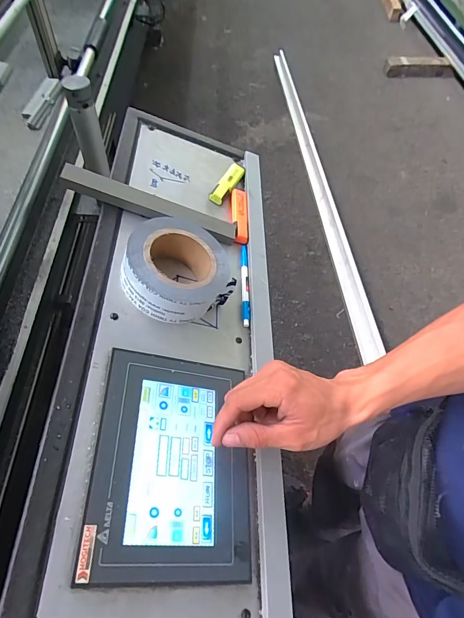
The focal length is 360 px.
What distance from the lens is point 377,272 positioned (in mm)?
1880

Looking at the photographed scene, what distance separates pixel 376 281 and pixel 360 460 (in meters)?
1.397

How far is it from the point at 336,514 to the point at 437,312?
1152mm

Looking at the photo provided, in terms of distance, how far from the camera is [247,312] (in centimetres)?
49.9

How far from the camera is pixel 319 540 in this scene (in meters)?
1.102

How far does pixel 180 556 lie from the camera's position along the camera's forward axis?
0.315 metres

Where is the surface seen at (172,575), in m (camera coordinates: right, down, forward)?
(-0.052, 0.231, 0.304)

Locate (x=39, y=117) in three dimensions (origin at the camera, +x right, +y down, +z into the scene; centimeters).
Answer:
(-87.9, -86.9, 165.0)

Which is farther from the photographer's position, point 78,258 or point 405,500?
point 78,258

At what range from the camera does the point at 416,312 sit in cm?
174.3

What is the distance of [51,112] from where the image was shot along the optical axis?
169.4cm

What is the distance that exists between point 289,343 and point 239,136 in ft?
5.377

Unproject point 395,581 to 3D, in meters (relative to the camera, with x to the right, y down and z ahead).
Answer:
(0.216, 0.362, 0.477)

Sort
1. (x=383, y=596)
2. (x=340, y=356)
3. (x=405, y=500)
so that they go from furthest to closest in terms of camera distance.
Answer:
(x=340, y=356) > (x=383, y=596) > (x=405, y=500)

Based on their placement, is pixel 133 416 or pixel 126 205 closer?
pixel 133 416

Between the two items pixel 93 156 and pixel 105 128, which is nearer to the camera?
pixel 93 156

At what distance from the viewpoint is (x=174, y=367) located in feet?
1.338

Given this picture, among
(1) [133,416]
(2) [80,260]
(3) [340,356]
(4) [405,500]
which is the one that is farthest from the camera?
(3) [340,356]

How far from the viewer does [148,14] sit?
7.243ft

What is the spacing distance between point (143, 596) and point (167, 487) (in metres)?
0.087

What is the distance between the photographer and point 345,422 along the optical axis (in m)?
0.344

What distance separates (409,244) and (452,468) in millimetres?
1872

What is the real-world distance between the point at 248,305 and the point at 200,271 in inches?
3.16
